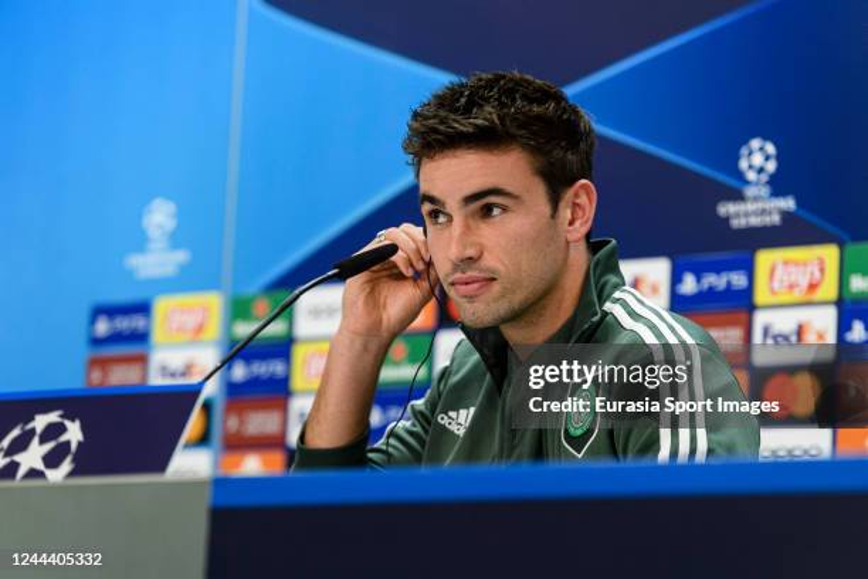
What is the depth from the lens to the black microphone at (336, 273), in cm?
683.0
